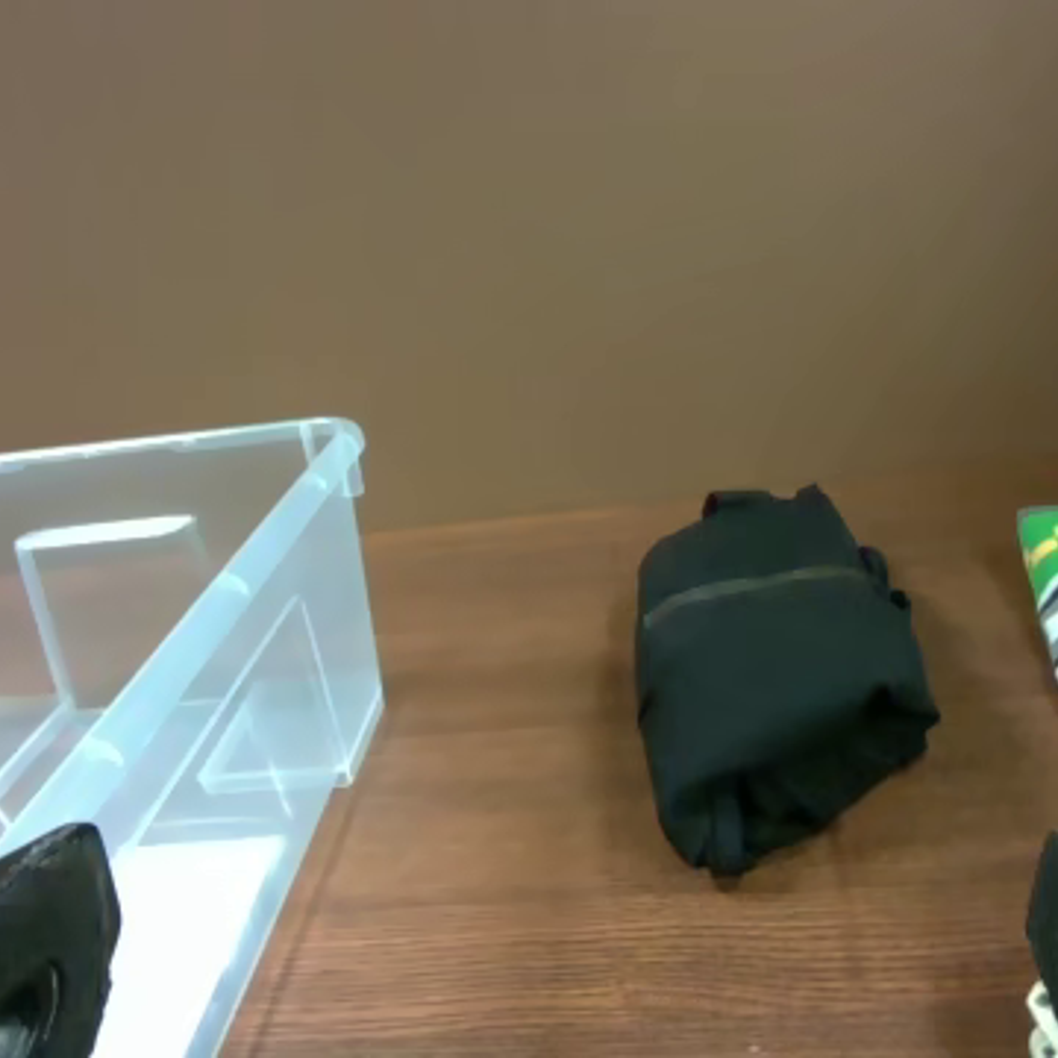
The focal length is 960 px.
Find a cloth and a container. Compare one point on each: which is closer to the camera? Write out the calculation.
Cloth: at (786, 700), depth ≈ 32.1 cm
Container: at (48, 642), depth ≈ 46.7 cm
Depths: 32.1 < 46.7
Answer: cloth
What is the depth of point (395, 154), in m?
0.538
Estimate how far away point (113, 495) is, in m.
0.442
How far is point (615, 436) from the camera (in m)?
0.617
